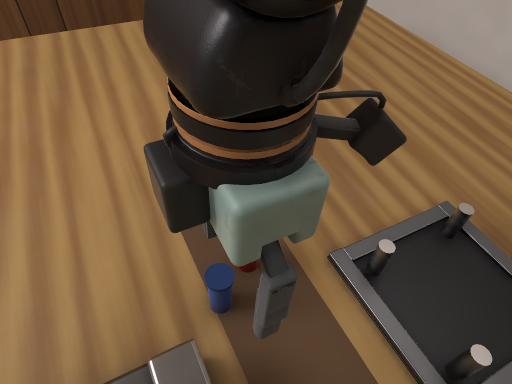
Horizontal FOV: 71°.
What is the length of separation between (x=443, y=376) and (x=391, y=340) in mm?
49

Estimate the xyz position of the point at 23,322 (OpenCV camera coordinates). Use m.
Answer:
(-0.210, 0.118, 0.322)

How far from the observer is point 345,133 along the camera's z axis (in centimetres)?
18.2

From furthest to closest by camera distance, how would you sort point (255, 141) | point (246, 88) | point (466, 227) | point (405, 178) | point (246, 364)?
1. point (405, 178)
2. point (466, 227)
3. point (246, 364)
4. point (255, 141)
5. point (246, 88)

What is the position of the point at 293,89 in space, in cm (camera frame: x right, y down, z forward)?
(1.2, -3.3, 11.6)

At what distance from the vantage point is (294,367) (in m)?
0.31

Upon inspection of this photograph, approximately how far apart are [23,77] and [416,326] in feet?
2.18

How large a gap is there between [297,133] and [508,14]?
0.98m

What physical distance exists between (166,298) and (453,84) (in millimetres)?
606

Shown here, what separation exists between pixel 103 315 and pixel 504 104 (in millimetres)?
678

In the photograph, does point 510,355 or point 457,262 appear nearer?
point 510,355

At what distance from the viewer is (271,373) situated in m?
0.30

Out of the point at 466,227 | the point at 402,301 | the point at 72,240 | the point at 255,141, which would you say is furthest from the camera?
the point at 466,227

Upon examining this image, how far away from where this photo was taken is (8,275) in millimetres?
352

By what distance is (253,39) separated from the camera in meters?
0.10

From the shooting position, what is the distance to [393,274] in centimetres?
37.1

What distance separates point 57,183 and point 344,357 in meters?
0.38

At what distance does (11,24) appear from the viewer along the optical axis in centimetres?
101.8

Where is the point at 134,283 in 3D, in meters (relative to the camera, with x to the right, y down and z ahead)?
(-0.120, 0.091, 0.353)

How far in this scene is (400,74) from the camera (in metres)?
0.65

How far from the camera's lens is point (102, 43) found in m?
0.67

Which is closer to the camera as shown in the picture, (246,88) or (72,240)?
(246,88)
